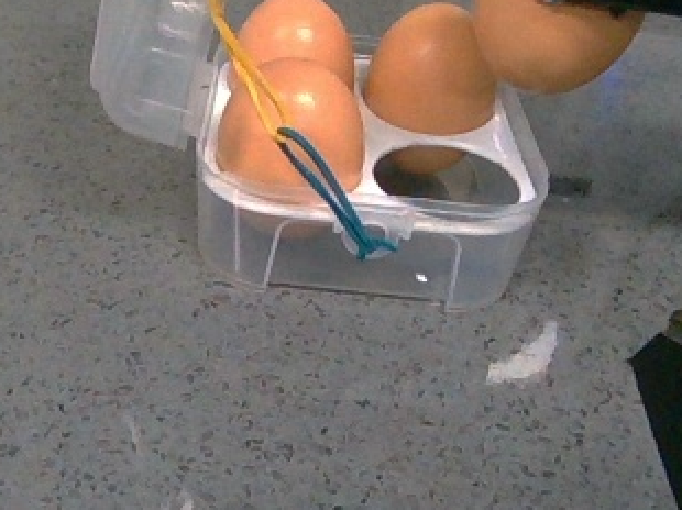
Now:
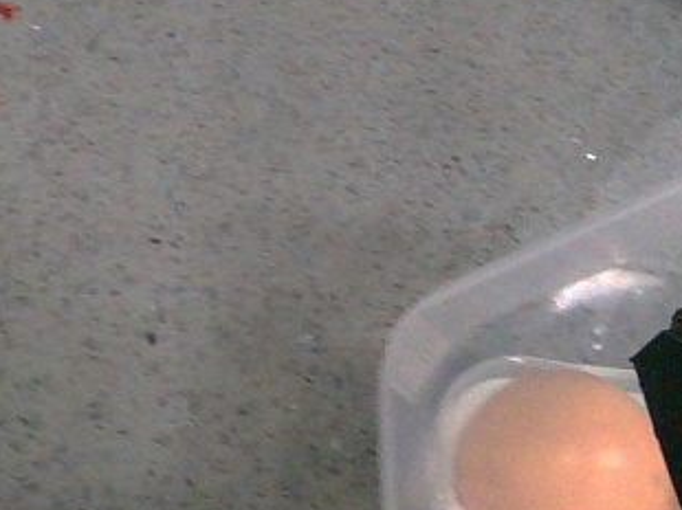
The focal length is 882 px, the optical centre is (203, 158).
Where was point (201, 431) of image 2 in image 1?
[78, 114]
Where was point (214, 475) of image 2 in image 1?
[83, 130]
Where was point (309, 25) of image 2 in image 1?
out of view
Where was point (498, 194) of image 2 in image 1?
hidden
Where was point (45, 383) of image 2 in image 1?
out of view
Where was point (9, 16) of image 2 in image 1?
out of view
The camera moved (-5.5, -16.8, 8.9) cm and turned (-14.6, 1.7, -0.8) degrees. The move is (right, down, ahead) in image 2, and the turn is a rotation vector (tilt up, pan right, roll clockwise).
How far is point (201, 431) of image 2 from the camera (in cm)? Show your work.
In image 1: (78, 114)
Lens distortion: small
With the camera's turn undone = (78, 114) rotated by (14.6, -1.7, 0.8) degrees = (47, -122)
Parallax in y = -122 − 431 = -553 px
Pixels from centre = -122 − 158 = -280 px
Depth = (focal length × move down − pixels from centre × move ahead) / parallax = (882 × (-16.8) − (-280) × 8.9) / (-553) = (-14817.6 − (-2492)) / (-553) = -12325.6 / (-553) = 22.3 cm
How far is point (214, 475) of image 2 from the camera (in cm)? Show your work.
In image 1: (83, 130)
Lens distortion: small
With the camera's turn undone = (83, 130) rotated by (14.6, -1.7, 0.8) degrees = (52, -105)
Parallax in y = -105 − 475 = -580 px
Pixels from centre = -105 − 158 = -263 px
Depth = (focal length × move down − pixels from centre × move ahead) / parallax = (882 × (-16.8) − (-263) × 8.9) / (-580) = (-14817.6 − (-2340.7)) / (-580) = -12476.9 / (-580) = 21.5 cm
